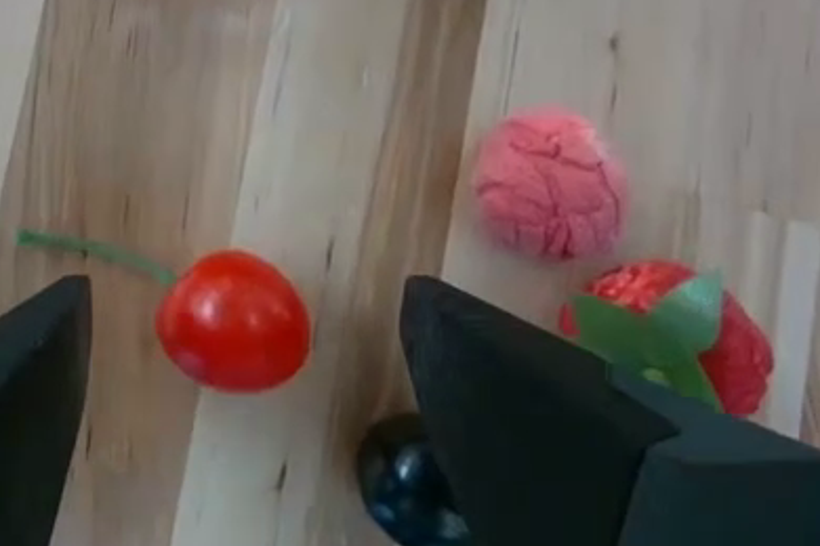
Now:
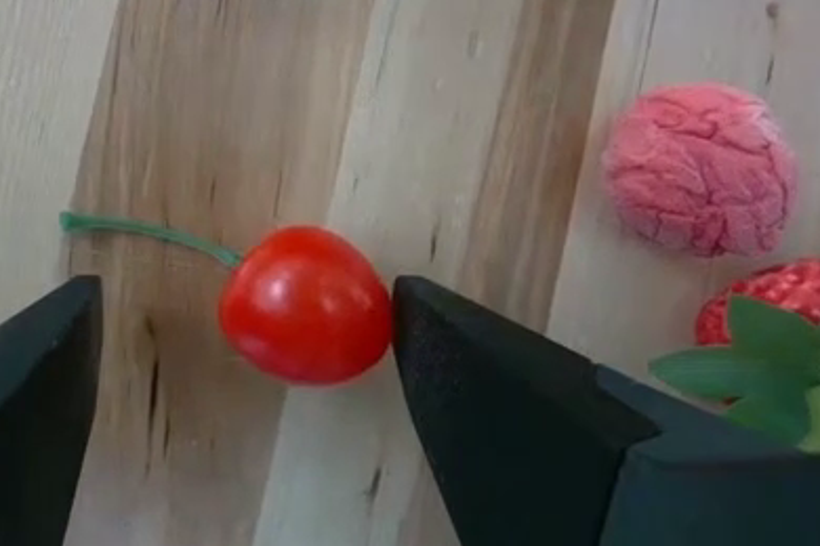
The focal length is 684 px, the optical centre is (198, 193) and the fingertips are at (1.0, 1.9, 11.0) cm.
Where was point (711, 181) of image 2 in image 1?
[556, 195]
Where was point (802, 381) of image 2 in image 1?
[637, 363]
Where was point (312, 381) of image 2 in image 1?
[241, 389]
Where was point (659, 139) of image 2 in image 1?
[513, 159]
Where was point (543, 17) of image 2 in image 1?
[419, 52]
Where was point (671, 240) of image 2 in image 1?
[529, 247]
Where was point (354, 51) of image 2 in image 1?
[252, 84]
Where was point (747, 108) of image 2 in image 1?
[583, 131]
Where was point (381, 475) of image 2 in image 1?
[287, 472]
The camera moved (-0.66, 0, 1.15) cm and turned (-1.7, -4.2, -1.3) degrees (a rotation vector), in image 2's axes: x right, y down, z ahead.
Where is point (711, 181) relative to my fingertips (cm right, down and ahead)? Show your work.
Match in image 1: (556, 195)
Lens distortion: small
Corrected for the turn = (556, 195) rotated by (1.7, 4.2, 1.3) degrees = (623, 183)
Parallax in x = 623 - 711 = -88 px
Pixels from centre = 623 - 198 = 425 px
Depth = (focal length · move right - pixels from centre · move ahead) / parallax = (684 · (-0.66) - 425 · 1.15) / (-88) = (-451.44 - 488.75) / (-88) = -940.19 / (-88) = 10.7 cm
Right of the camera = (x - centre x) · depth / focal length = (711 - 198) · 10.7 / 684 = 8.0 cm
Down from the camera = (y - centre y) · depth / focal length = (181 - 193) · 10.7 / 684 = -0.2 cm
From the fingertips = (right, down, depth) - fingertips = (8.0, -0.2, 10.7) - (1.0, 1.9, 11.0) = (7.0, -2.1, -0.3) cm
If I closed now, would that point be between the fingertips? no
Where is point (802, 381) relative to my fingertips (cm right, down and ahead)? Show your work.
Match in image 1: (637, 363)
Lens distortion: small
Corrected for the turn = (637, 363) rotated by (1.7, 4.2, 1.3) degrees = (704, 361)
Parallax in x = 704 - 802 = -98 px
Pixels from centre = 704 - 198 = 506 px
Depth = (focal length · move right - pixels from centre · move ahead) / parallax = (684 · (-0.66) - 506 · 1.15) / (-98) = (-451.44 - 581.9) / (-98) = -1033.34 / (-98) = 10.5 cm
Right of the camera = (x - centre x) · depth / focal length = (802 - 198) · 10.5 / 684 = 9.3 cm
Down from the camera = (y - centre y) · depth / focal length = (381 - 193) · 10.5 / 684 = 2.9 cm
From the fingertips = (right, down, depth) - fingertips = (9.3, 2.9, 10.5) - (1.0, 1.9, 11.0) = (8.3, 1.0, -0.5) cm
If I closed now, would that point be between the fingertips? no
